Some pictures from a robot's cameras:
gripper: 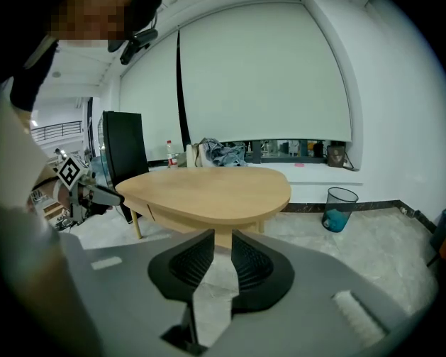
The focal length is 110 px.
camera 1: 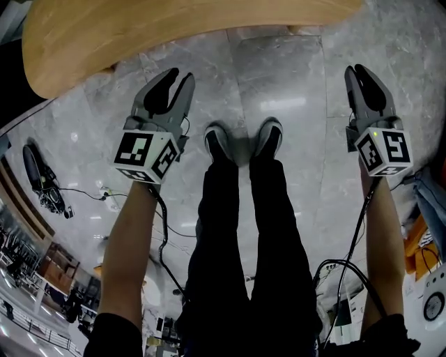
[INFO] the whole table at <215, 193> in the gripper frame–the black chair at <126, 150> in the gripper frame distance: 101 cm.
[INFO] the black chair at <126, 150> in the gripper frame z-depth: 76 cm.
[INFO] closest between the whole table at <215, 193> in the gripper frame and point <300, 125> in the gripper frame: The whole table at <215, 193> in the gripper frame.
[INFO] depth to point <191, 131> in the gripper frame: 118 cm.
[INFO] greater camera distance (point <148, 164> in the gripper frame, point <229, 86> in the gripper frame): Point <148, 164> in the gripper frame.
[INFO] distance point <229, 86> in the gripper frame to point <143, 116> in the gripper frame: 138 cm.
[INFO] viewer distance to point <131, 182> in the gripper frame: 57 cm.
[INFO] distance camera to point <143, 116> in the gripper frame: 130 cm.
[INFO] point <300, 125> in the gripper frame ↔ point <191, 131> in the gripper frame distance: 113 cm.
